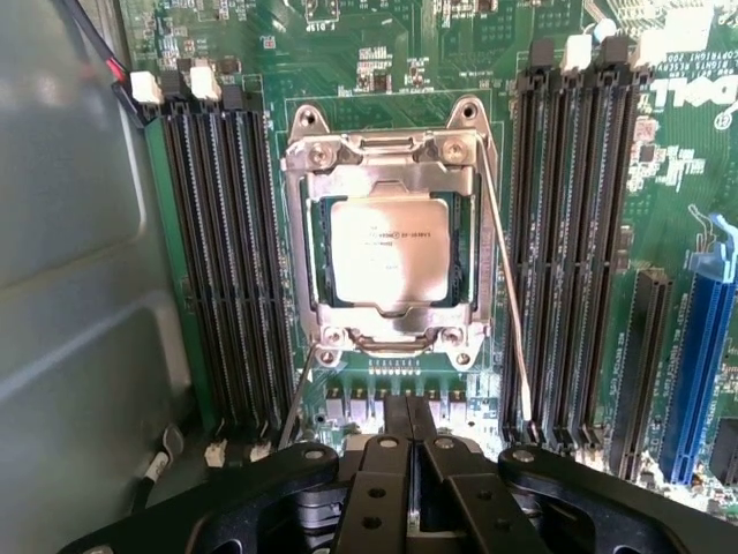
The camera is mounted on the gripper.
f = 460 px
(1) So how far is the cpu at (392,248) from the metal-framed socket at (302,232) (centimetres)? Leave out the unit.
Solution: 3.6
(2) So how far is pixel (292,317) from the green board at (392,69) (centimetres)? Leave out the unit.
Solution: 10.3
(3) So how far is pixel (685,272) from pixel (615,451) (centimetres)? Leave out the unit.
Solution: 8.0
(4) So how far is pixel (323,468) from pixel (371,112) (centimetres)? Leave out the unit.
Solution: 11.8
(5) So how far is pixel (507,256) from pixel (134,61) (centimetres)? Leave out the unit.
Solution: 15.4
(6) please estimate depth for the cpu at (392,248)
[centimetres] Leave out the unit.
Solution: 16.7
